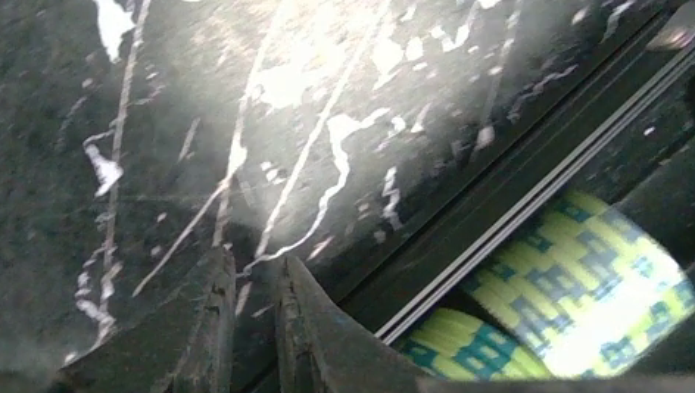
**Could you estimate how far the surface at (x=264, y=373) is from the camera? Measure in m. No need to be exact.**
0.15 meters

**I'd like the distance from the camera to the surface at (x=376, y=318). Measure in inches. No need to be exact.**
6 inches

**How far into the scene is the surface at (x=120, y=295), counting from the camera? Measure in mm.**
152 millimeters

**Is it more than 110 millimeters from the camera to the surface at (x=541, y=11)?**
yes

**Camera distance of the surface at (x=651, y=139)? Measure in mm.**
175 millimeters

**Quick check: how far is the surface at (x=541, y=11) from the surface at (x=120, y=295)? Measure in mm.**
127 millimeters

